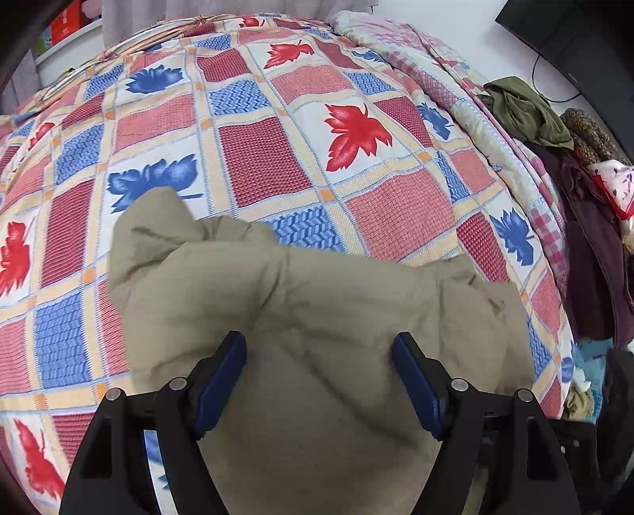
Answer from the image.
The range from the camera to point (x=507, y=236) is 13 in.
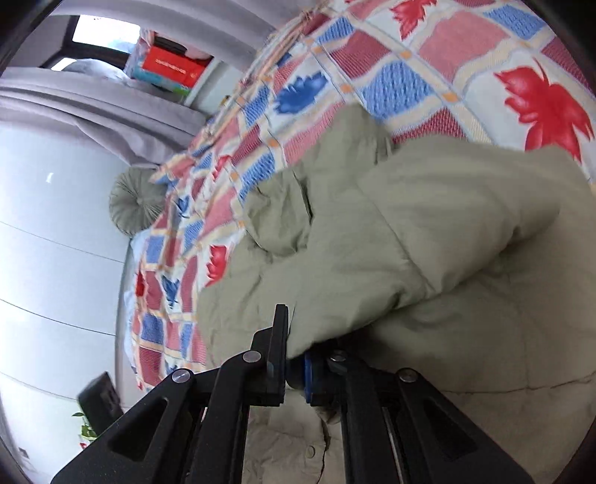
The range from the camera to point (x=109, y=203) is 33 in.
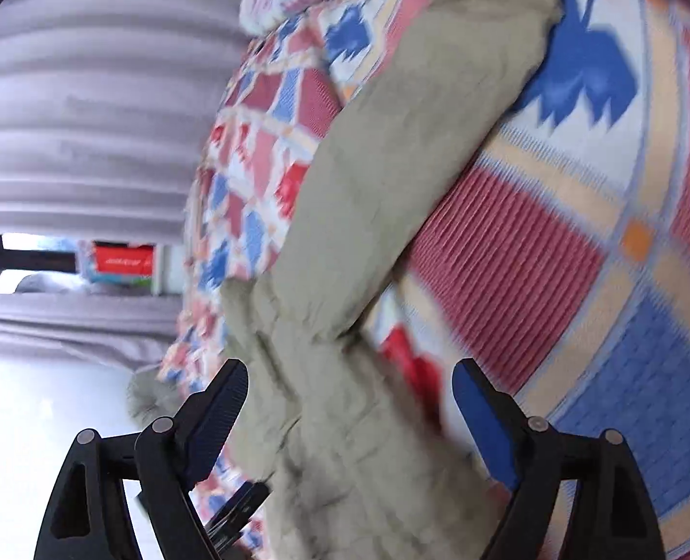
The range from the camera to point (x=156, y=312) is 49 in.
